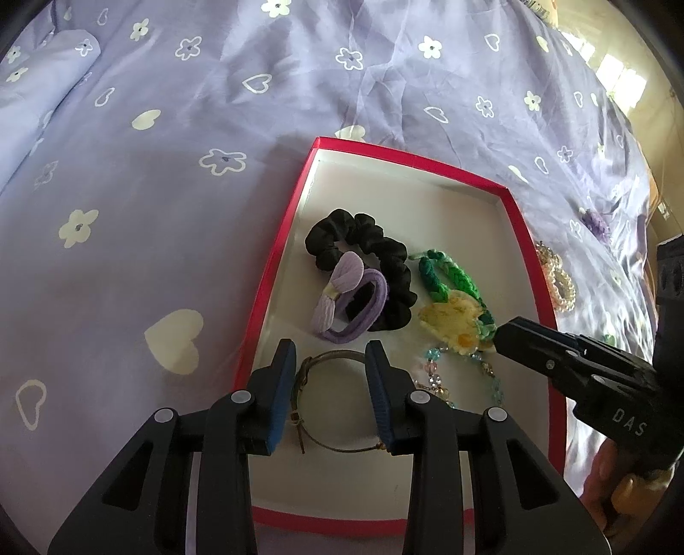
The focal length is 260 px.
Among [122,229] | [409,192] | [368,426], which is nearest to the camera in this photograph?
[368,426]

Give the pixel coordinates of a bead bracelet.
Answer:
(431,369)

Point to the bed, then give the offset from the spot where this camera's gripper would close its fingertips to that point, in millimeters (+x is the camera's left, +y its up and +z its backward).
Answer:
(171, 128), offset (166, 195, -76)

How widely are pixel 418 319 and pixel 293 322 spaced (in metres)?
0.080

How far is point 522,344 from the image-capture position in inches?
4.37

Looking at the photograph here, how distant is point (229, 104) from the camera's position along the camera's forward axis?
0.780 ft

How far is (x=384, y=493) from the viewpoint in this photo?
0.353ft

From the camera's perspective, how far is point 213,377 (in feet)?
0.405

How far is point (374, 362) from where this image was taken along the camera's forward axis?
0.334 ft

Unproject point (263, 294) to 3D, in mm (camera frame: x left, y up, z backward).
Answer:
(36, -7, -139)

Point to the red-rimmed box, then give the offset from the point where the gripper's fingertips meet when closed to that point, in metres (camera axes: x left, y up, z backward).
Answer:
[274, 273], offset (0.032, 0.039, -0.019)

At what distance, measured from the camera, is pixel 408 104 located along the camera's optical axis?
0.288 meters

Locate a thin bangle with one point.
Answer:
(334, 363)

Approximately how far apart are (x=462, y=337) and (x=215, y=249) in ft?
0.545

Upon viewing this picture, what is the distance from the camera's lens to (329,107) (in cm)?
26.8

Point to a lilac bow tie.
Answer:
(342, 295)

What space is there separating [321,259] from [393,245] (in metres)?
0.050

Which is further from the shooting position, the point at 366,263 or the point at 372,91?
the point at 372,91

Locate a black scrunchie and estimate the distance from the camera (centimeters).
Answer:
(364, 243), 17.5 centimeters

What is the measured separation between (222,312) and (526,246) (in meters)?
0.253

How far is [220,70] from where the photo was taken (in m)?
0.243

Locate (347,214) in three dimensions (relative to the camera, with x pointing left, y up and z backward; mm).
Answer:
(-12, 47, -180)

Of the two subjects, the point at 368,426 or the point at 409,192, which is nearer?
the point at 368,426
